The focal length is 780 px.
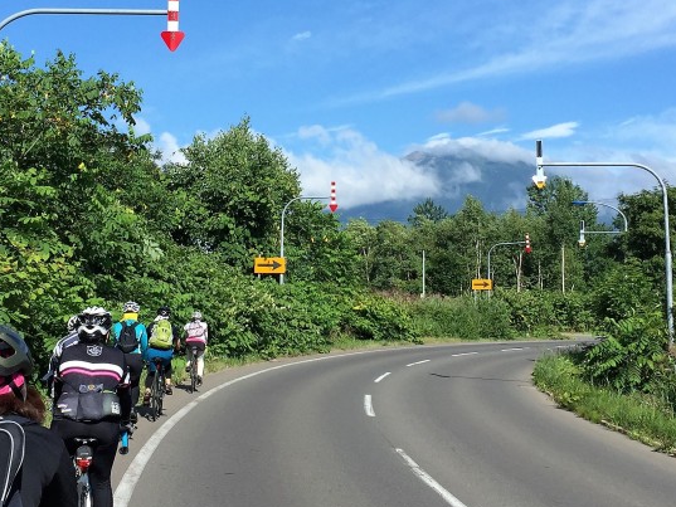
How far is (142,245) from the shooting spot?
744 inches

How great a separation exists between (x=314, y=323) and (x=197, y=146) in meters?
25.0

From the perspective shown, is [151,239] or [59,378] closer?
[59,378]

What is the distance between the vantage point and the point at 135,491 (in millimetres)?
8150

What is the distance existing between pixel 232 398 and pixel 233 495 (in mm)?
8869

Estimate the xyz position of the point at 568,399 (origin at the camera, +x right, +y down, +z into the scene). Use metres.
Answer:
(4.85, 3.10, 16.90)

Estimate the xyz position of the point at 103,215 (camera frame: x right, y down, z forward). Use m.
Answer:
(-5.16, -0.83, 16.96)

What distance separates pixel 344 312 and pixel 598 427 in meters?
26.4

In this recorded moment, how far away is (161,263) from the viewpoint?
23.7 meters

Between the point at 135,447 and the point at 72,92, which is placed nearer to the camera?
the point at 135,447

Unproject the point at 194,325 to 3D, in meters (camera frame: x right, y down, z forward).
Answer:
(-3.40, 1.69, 18.29)

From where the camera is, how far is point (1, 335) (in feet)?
8.39

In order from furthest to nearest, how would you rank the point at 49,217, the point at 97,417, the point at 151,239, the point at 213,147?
1. the point at 213,147
2. the point at 151,239
3. the point at 49,217
4. the point at 97,417

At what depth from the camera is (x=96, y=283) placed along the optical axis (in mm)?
17055

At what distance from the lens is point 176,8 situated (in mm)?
10986

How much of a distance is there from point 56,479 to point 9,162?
41.9ft

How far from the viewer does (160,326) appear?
13.8 m

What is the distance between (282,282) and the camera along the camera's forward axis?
115 ft

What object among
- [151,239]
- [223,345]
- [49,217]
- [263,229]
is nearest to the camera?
[49,217]

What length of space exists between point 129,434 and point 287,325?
2685cm

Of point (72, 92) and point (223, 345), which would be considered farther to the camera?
point (223, 345)

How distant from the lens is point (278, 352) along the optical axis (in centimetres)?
3122

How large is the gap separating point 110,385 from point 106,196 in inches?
483
